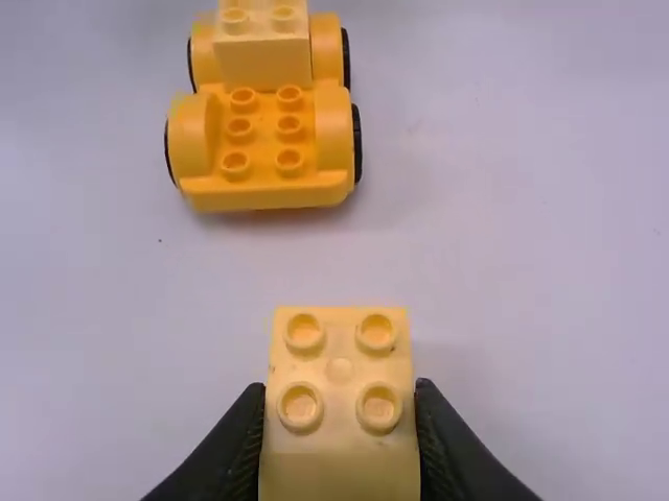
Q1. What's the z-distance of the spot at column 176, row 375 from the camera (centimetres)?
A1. It's 11.0 centimetres away.

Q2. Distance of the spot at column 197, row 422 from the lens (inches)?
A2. The camera is 4.1 inches from the spot at column 197, row 422.

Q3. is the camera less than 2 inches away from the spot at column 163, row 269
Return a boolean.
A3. false

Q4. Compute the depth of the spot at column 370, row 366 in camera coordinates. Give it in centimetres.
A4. 8.8 centimetres.

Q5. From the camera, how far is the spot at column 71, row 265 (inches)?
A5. It's roughly 5.1 inches from the lens.

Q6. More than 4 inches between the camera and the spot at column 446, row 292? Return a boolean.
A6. true

